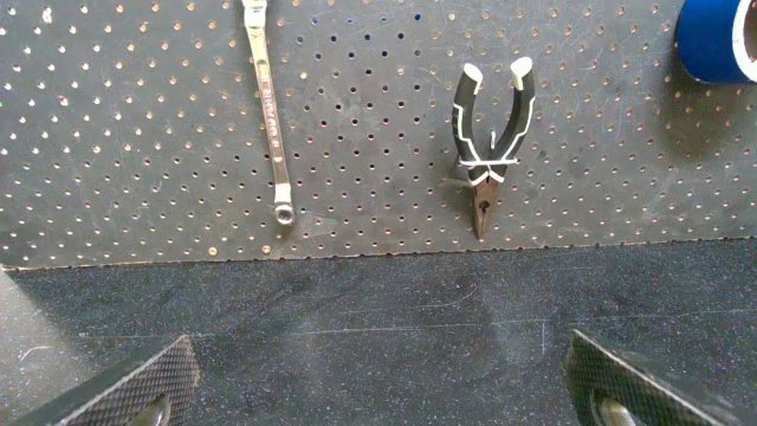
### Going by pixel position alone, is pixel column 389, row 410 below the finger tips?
yes

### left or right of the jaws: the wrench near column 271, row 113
left

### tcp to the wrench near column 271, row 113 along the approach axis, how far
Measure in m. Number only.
0.238

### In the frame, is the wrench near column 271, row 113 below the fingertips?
no

